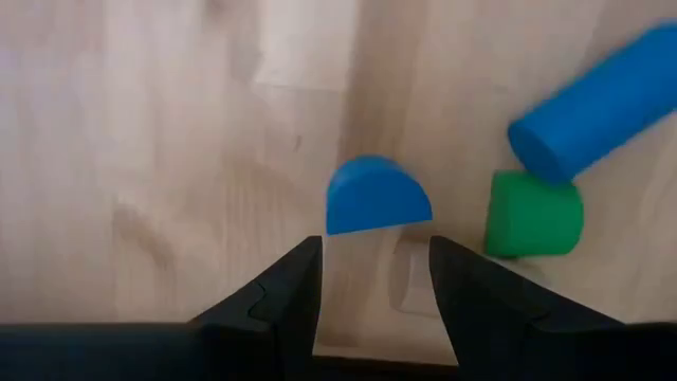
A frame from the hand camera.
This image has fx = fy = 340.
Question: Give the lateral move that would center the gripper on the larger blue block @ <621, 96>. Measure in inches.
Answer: right: 3.4in

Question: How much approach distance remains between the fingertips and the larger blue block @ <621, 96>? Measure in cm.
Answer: 2.5cm

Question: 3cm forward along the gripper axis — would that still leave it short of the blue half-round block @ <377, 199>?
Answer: no

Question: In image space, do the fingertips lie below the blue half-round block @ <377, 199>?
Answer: yes

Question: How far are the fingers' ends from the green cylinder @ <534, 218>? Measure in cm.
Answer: 7.3cm

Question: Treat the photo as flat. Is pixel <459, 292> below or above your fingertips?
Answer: below

